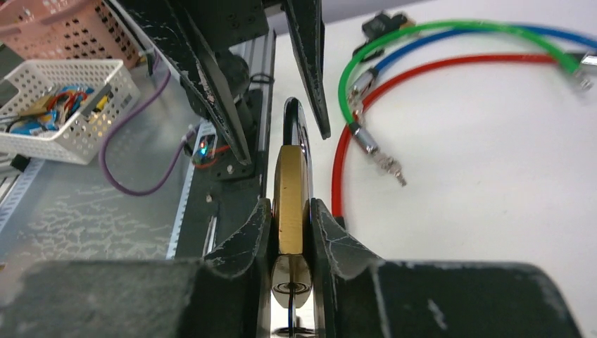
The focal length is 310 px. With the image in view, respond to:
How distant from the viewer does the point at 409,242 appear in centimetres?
33.9

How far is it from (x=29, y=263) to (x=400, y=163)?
0.561 m

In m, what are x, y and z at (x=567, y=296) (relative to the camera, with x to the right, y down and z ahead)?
(0.247, 0.116, 0.276)

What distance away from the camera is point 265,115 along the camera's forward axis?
0.516 metres

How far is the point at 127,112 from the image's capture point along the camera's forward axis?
0.623 meters

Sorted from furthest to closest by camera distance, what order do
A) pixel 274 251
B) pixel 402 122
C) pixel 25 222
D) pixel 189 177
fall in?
pixel 25 222 > pixel 189 177 > pixel 402 122 > pixel 274 251

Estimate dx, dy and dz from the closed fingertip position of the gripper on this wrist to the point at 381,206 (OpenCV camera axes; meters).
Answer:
(0.105, 0.028, 0.223)

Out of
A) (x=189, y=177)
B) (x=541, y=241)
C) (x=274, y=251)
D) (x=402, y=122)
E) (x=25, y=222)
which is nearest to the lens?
(x=274, y=251)

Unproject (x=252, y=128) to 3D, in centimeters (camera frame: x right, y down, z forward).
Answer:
(-7.1, -6.6, 48.7)

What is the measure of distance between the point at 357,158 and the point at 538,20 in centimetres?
39.0

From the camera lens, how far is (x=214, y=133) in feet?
1.717

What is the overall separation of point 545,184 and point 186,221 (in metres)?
0.446

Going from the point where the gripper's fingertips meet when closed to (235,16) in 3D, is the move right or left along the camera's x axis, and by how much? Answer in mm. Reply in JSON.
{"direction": "left", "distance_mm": 34}

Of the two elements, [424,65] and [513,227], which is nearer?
[513,227]

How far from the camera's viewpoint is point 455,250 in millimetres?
322

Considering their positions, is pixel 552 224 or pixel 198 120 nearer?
pixel 552 224

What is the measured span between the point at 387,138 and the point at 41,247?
0.550 metres

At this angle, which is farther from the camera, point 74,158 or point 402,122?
point 74,158

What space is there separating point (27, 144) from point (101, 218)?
0.228 metres

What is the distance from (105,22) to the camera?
2.138 feet

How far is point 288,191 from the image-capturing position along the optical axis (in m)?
0.115

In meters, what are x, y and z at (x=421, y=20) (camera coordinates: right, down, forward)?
(0.236, -0.284, 0.572)

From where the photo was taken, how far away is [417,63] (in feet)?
1.656

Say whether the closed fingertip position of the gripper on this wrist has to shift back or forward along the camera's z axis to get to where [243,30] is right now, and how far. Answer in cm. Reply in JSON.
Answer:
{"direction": "forward", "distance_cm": 3.7}

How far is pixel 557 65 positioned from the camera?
0.432 m

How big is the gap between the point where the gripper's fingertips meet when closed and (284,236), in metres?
0.046

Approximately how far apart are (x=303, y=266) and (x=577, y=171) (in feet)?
1.285
